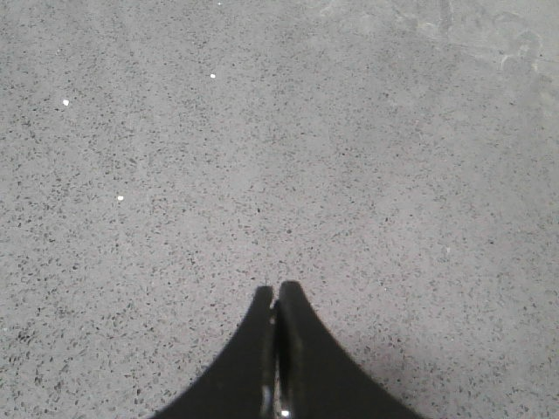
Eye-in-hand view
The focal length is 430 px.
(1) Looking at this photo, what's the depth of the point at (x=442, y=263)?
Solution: ~30.2 centimeters
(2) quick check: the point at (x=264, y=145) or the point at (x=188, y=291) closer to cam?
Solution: the point at (x=188, y=291)
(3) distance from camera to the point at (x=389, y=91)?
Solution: ~39.8 centimeters
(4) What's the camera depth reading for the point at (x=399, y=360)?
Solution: ~26.0 centimeters
